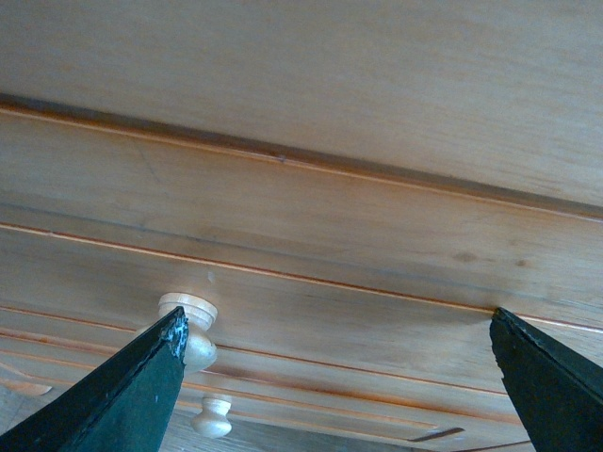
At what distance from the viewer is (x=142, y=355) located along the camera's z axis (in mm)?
77

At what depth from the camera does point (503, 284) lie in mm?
86

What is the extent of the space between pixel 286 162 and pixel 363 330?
2.75 inches

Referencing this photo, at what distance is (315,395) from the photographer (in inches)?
7.83

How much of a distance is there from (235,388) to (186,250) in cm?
14.7

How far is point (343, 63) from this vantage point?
49mm

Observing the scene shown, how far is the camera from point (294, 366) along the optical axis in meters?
0.16

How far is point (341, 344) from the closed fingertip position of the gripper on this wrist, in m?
0.03

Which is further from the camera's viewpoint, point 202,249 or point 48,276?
point 48,276

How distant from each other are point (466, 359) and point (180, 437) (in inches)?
13.65

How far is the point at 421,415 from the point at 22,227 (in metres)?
0.20

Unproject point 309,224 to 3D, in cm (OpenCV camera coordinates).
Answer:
(0.1, -0.1, 7.4)

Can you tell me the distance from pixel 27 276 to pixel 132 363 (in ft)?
0.20

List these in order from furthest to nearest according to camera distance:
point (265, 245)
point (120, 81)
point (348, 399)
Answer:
point (348, 399), point (265, 245), point (120, 81)

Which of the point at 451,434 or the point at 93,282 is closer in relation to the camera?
the point at 93,282

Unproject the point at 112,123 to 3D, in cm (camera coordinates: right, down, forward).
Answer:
(-3.1, -1.7, 6.0)

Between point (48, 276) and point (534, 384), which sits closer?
point (534, 384)

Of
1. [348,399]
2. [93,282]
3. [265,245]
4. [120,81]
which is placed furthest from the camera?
[348,399]

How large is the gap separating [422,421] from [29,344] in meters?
0.22

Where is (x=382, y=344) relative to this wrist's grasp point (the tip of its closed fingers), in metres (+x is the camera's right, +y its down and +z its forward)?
(0.018, 0.014, 0.020)

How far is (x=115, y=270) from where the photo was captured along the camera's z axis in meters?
0.10

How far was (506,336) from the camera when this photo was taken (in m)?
0.09

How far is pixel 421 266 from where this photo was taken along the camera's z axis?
82mm

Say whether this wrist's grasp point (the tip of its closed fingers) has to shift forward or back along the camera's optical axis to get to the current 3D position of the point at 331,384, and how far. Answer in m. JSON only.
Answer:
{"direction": "forward", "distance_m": 0.076}

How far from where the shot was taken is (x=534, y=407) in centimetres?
8.3

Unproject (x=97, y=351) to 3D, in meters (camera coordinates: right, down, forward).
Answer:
(-0.100, 0.059, 0.182)

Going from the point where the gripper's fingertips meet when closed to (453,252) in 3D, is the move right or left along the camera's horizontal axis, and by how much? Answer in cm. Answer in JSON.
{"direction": "right", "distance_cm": 2.3}
